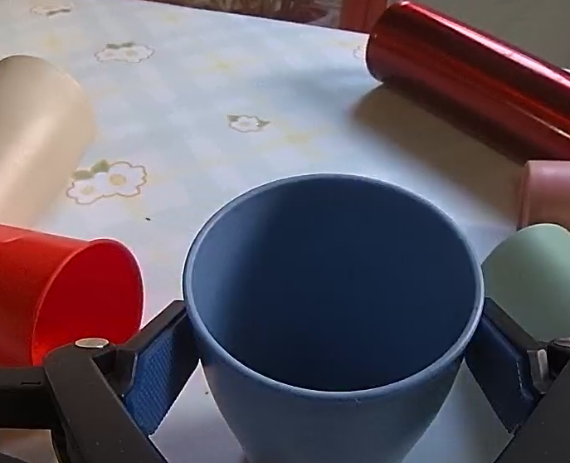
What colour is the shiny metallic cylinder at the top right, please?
Dark red

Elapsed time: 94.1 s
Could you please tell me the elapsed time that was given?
94.1 s

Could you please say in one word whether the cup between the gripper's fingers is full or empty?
Empty

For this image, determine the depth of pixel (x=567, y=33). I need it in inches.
Around 48.2 inches.

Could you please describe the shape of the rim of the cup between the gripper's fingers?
The rim of the cup is round.

